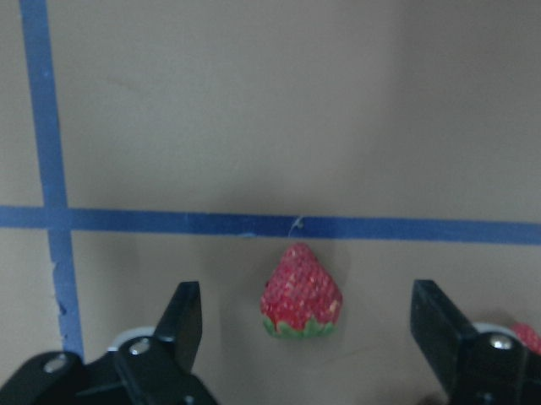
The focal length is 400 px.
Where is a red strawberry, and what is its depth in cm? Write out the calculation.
Pixel: (301, 299)
Edges: (301, 243), (301, 337)
Apparent size = 337 - 243 = 94 px
Real size: about 3.6 cm
Depth = focal length * real size / apparent size = 400 * 3.6 / 94 = 15.3 cm
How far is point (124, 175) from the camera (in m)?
0.157
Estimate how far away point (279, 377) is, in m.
0.185
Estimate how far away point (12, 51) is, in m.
0.144
